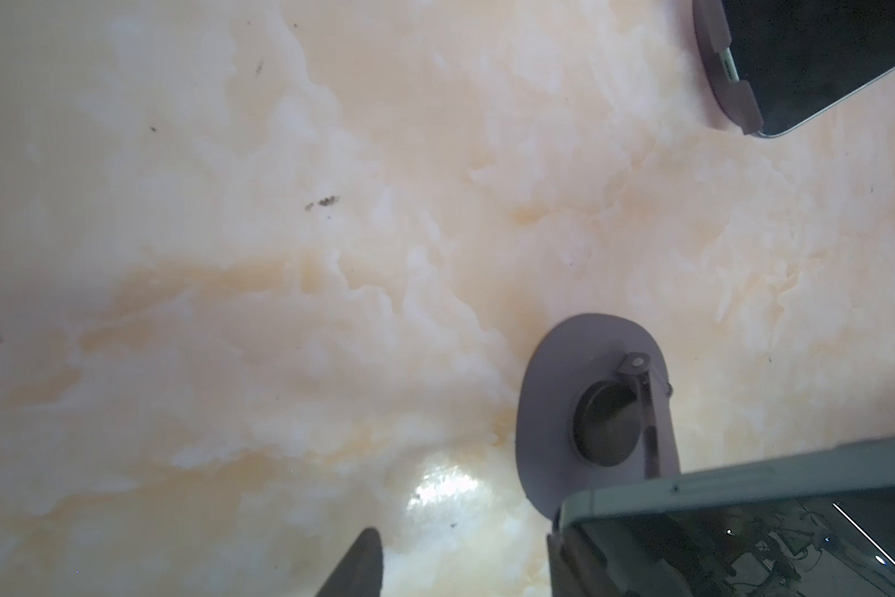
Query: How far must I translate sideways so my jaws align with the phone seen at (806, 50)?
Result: Something like 14.2 centimetres to the right.
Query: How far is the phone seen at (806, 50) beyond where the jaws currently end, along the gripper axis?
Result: Close to 12.4 centimetres.
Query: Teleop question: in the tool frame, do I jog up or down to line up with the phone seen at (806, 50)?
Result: Go up.
